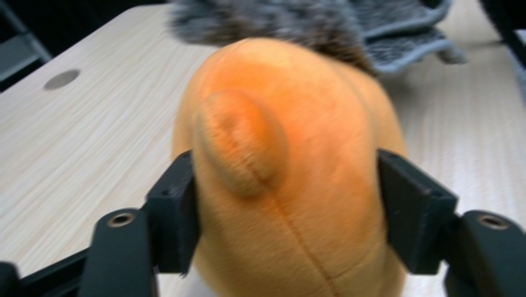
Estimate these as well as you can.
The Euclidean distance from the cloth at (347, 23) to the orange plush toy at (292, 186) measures 9 cm.
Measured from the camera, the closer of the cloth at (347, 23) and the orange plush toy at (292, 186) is the orange plush toy.
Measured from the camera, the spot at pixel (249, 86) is 8 cm away.
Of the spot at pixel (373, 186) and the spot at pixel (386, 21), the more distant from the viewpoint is the spot at pixel (386, 21).
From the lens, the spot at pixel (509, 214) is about 15 cm away.
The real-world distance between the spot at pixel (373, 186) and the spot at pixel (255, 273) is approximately 4 cm.
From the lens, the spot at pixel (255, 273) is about 8 cm away.
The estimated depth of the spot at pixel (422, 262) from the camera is 7 cm.
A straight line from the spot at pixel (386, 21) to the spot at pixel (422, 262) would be 13 cm long.
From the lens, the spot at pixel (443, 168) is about 18 cm away.
